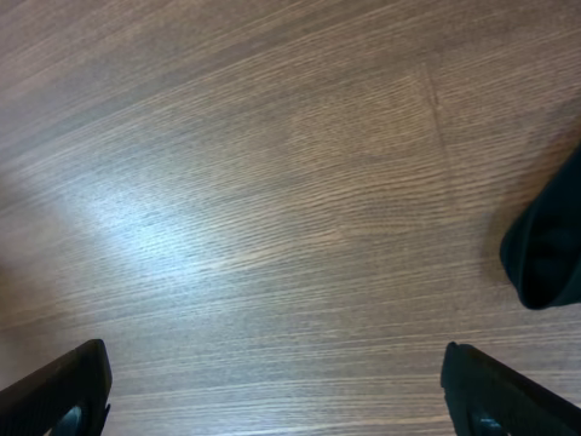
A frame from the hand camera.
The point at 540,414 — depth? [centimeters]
Approximately 6.3 centimeters.
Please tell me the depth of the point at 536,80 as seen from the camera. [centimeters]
That's 23.3 centimeters.
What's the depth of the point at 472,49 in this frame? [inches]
9.6 inches.
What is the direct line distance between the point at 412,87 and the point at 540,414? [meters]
~0.227 meters
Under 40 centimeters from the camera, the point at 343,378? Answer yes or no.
Yes
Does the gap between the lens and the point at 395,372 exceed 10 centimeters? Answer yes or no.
Yes
